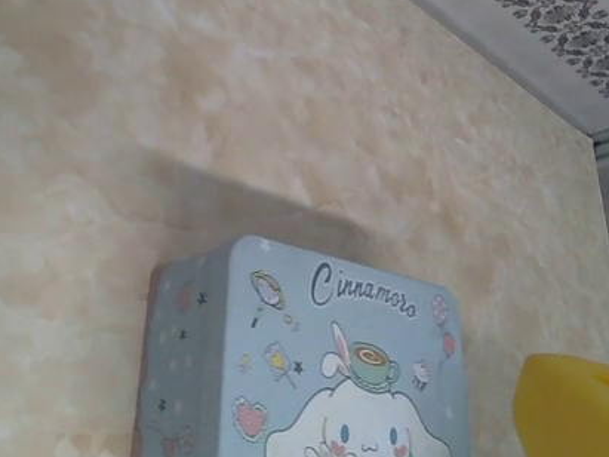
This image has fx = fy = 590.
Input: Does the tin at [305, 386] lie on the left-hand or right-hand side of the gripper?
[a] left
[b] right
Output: [b]
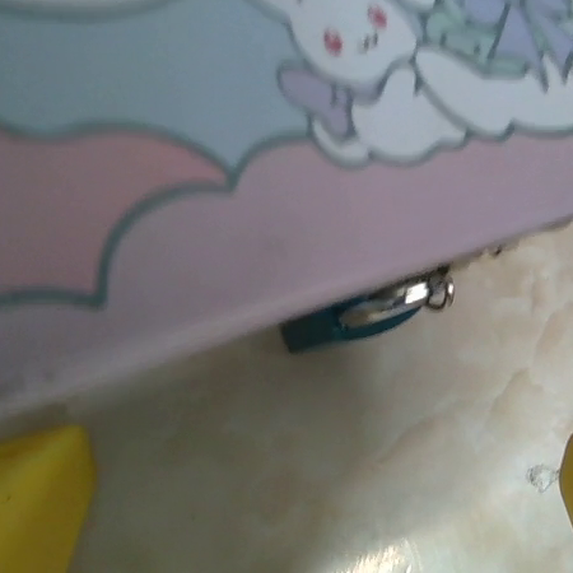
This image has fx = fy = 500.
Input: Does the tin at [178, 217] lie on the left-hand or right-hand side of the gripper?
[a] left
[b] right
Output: [a]
